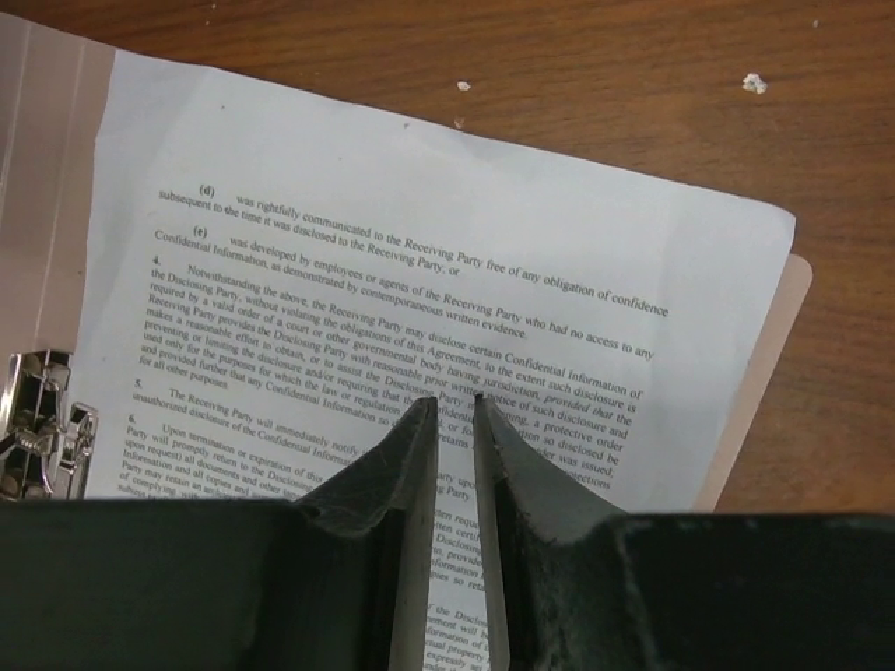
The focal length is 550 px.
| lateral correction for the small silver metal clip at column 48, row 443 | Left. |
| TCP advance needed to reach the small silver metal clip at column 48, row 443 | 1.3 centimetres. |
